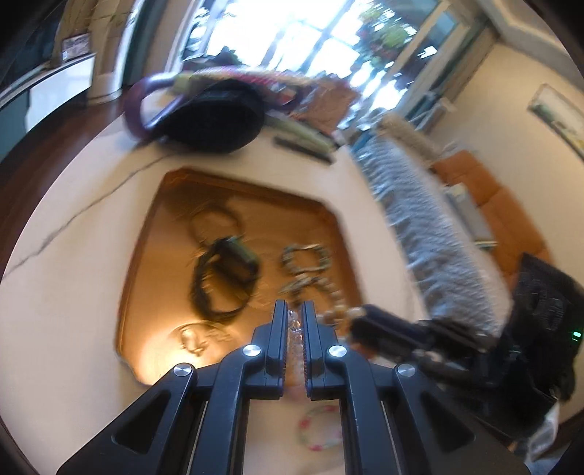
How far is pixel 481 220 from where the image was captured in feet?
3.282

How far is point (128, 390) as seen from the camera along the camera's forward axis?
11.1cm

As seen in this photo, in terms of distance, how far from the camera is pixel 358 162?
148.7cm

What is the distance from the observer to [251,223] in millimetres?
273

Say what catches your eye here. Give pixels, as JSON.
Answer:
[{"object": "clear crystal bead bracelet", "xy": [294, 331]}]

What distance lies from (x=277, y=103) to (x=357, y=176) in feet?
0.924

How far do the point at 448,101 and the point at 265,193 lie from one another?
2412 mm

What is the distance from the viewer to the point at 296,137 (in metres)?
0.513

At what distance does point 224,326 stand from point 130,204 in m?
0.175

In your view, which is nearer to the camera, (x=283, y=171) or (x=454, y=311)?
(x=283, y=171)

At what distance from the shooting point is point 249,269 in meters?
0.196

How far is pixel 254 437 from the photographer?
132mm

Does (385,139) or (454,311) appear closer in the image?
(454,311)

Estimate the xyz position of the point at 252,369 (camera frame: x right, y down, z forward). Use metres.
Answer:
(-0.015, 0.046, 0.075)

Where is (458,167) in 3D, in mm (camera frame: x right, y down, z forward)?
(1218, -589, 1237)

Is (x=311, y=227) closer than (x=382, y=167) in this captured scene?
Yes

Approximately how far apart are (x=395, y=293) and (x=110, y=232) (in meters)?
0.394

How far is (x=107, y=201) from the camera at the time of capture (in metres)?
0.190
